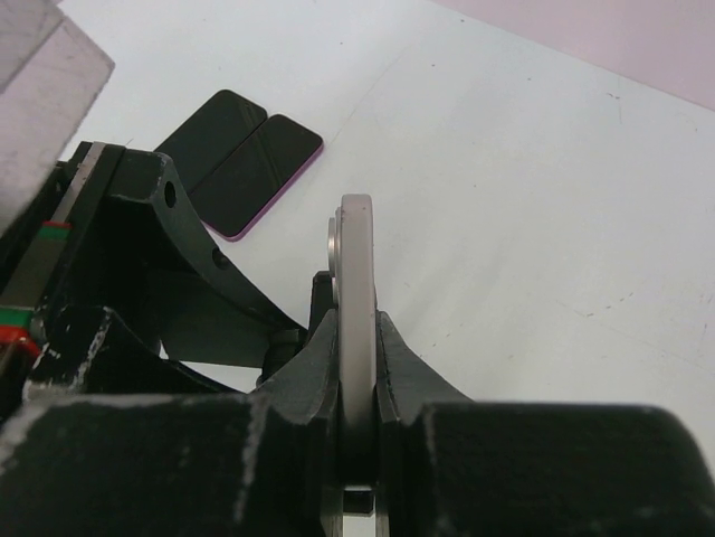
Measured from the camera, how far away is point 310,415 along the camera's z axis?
67mm

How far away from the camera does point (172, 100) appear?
49.3 centimetres

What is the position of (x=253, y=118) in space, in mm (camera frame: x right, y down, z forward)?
(-119, -167, 473)

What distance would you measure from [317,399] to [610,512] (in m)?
0.055

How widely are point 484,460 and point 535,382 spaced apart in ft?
1.189

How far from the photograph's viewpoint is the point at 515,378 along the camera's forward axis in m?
0.362

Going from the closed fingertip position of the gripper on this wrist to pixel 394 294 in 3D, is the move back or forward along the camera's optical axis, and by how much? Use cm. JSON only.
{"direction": "forward", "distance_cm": 24.4}

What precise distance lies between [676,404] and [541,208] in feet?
0.667

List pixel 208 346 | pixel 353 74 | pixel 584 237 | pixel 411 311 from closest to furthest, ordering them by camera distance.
pixel 208 346 < pixel 411 311 < pixel 584 237 < pixel 353 74

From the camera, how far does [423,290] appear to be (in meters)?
0.395

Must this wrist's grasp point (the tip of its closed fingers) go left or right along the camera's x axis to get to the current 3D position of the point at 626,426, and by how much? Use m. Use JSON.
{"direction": "right", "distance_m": 0.022}

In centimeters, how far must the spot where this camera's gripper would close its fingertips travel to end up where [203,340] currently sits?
5.8

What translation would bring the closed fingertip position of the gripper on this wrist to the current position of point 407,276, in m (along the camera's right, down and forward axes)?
(0.042, -0.012, 0.251)

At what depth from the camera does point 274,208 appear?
433mm

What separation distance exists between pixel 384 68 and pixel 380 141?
109 mm

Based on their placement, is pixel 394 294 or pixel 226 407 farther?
pixel 394 294

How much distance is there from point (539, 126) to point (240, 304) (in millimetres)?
431

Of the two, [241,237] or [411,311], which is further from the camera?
[241,237]

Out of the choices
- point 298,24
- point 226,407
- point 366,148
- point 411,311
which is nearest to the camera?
point 226,407

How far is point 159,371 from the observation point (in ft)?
0.407

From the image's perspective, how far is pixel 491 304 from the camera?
0.389 meters

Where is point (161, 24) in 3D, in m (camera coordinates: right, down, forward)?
(-0.255, -0.313, 0.547)

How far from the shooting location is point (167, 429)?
0.033m

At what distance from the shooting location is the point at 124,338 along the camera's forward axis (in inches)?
4.27

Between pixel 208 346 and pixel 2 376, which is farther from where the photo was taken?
pixel 208 346

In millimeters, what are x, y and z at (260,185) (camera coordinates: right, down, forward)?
(-102, -87, 437)

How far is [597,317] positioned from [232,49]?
49.8 cm
